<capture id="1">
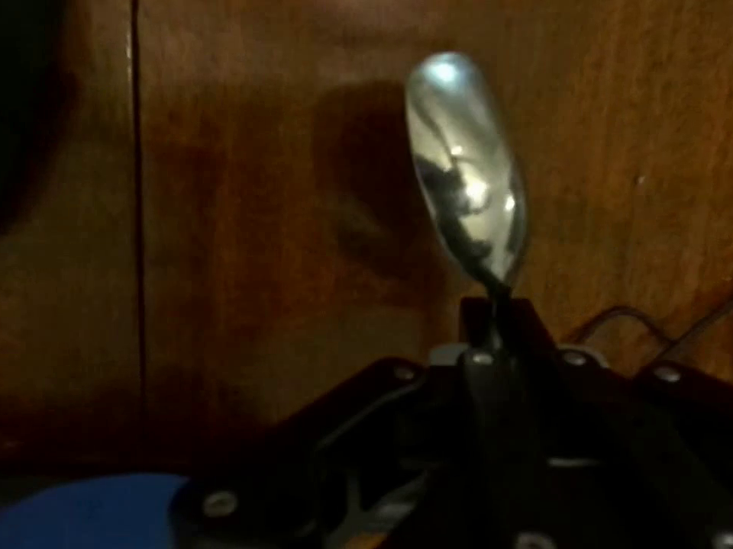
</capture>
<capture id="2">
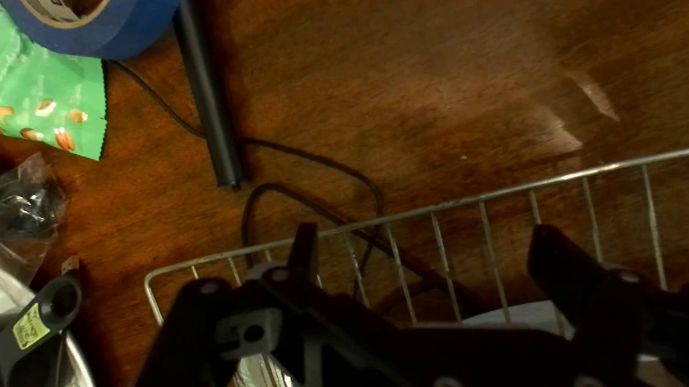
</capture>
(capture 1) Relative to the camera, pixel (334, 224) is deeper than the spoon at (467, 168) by 44 mm.
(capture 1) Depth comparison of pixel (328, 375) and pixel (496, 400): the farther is pixel (328, 375).
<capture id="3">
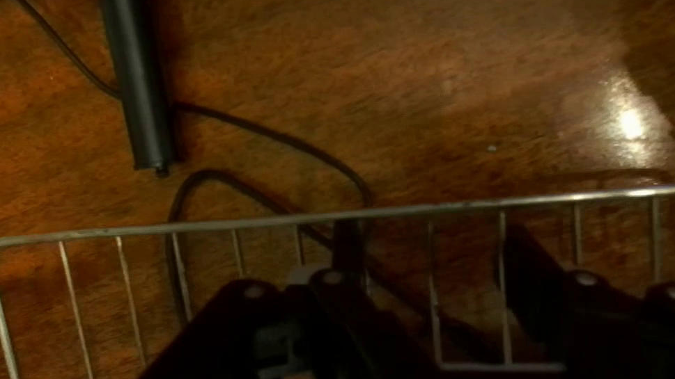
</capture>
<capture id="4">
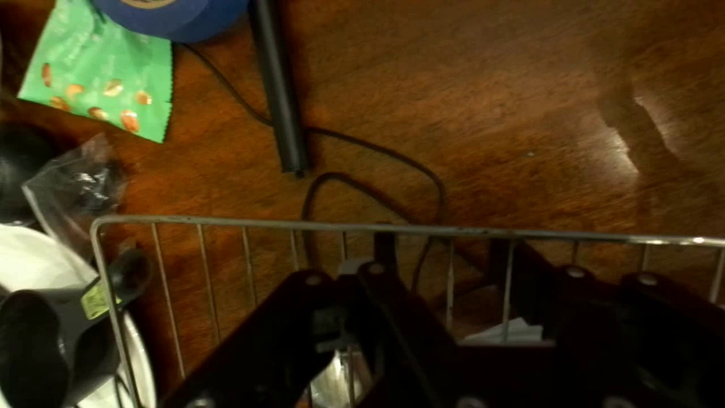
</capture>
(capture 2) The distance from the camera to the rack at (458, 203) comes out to 221 mm.
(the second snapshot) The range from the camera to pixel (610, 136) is 200 mm.
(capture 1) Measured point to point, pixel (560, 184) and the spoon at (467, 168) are 76 mm apart.
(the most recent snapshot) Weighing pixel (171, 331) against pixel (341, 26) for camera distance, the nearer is pixel (341, 26).
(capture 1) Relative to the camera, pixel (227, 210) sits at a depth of 174 mm.
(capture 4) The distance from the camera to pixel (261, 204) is 267 mm.
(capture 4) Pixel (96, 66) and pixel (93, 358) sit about 177 mm from each other.
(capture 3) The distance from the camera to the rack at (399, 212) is 204 mm.
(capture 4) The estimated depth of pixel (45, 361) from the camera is 280 mm.
